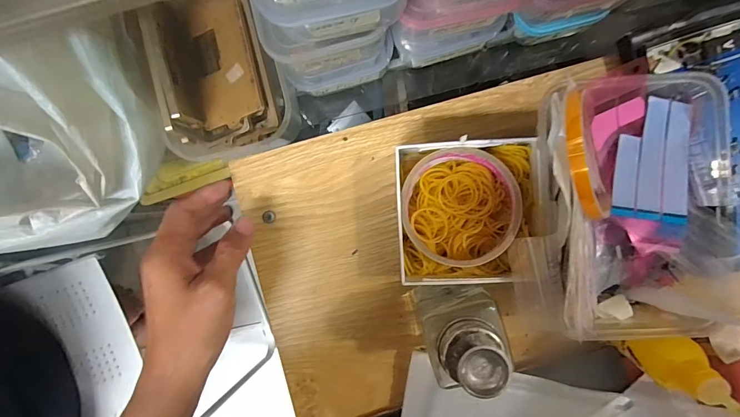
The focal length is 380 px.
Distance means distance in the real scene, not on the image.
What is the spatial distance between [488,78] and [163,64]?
0.447 m

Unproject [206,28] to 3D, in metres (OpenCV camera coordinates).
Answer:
(-0.197, -0.217, 0.454)

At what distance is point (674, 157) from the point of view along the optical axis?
24.7 cm

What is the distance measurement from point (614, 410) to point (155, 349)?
336 millimetres

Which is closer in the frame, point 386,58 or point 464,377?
point 464,377

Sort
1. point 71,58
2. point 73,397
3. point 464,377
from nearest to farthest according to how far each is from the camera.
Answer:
point 464,377 < point 71,58 < point 73,397

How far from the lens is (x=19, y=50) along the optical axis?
0.301 m

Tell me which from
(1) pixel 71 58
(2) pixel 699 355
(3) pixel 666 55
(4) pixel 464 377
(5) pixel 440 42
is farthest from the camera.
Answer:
(5) pixel 440 42

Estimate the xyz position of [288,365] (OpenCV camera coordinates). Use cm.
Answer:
(-7.1, 13.6, 32.5)

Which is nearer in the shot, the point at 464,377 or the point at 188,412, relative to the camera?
the point at 464,377

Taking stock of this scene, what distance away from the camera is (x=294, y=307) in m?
0.324

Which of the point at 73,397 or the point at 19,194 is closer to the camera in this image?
the point at 19,194

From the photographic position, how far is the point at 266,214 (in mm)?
320

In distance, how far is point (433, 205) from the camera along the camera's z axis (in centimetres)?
28.9

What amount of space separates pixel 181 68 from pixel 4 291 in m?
0.471

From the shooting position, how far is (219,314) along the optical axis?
25.5 cm

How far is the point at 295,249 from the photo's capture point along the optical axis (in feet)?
1.056

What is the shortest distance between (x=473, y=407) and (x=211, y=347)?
0.203 m

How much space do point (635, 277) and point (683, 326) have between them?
0.041 metres

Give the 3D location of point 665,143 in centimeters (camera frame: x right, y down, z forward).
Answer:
(19.6, -4.3, 24.9)

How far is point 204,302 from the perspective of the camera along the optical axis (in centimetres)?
24.9

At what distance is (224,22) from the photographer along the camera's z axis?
17.35 inches

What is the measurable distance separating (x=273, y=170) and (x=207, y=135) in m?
0.215
